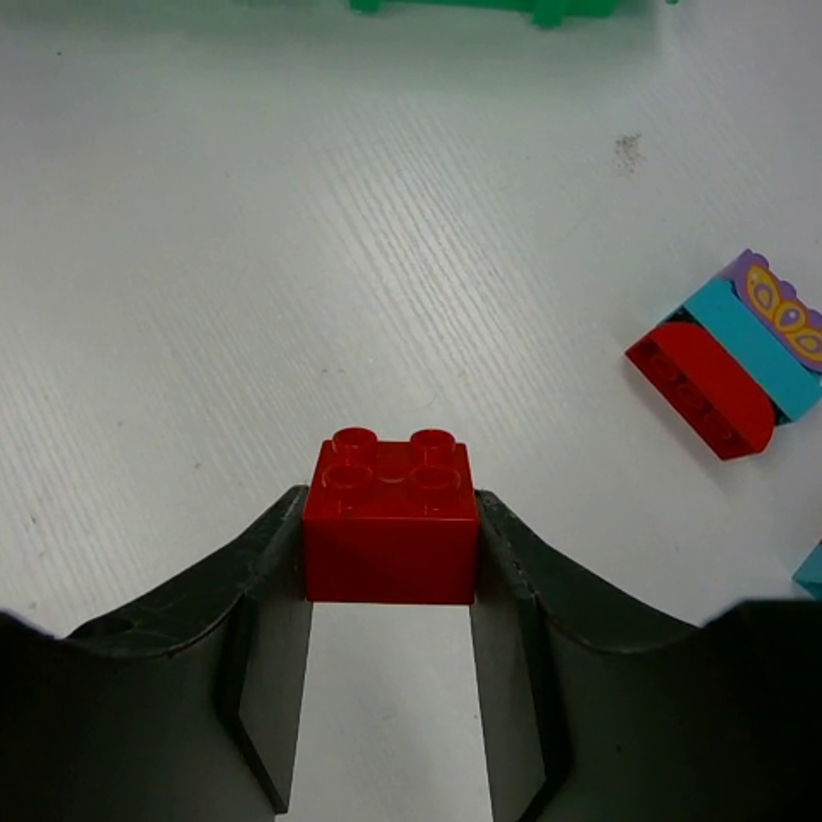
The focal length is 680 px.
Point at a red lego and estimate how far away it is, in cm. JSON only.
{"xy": [389, 509], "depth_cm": 12.0}
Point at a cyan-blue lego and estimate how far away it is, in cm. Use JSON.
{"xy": [793, 386], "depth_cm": 26.2}
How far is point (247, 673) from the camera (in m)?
0.082
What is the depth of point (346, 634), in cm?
27.6
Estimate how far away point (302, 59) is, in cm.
32.5
